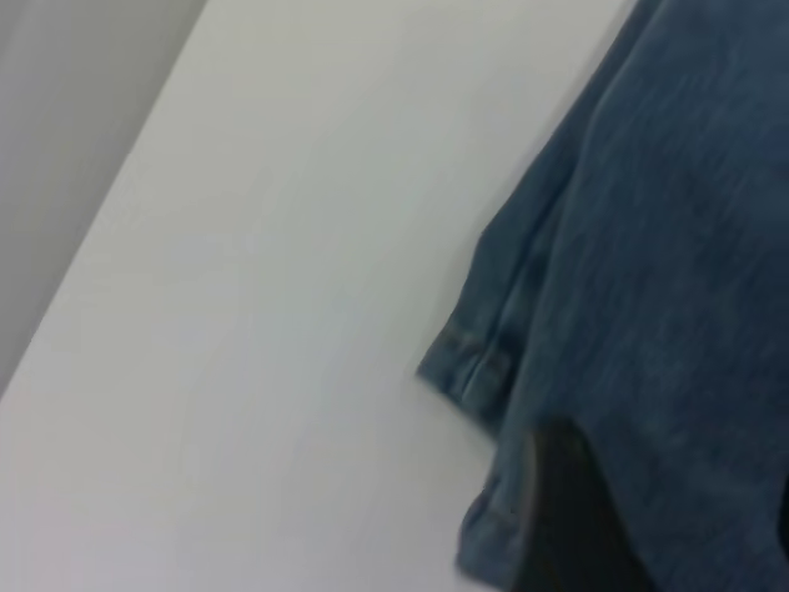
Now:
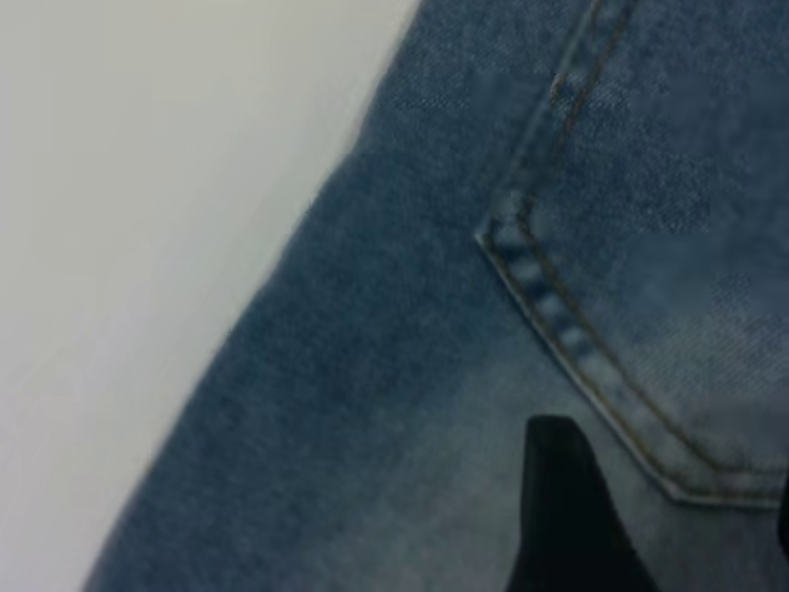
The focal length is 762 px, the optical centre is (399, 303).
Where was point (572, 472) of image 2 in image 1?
on the gripper
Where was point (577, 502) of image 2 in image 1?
on the gripper
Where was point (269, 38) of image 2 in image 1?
out of view
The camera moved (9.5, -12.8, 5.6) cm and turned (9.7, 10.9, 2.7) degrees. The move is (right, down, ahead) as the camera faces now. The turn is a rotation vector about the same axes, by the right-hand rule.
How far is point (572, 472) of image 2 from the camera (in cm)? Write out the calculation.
Match in image 1: it moves with the camera, so can't triangulate
Estimated depth ≈ 10.3 cm
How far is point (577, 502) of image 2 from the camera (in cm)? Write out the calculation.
Match in image 1: it moves with the camera, so can't triangulate
Estimated depth ≈ 9.6 cm
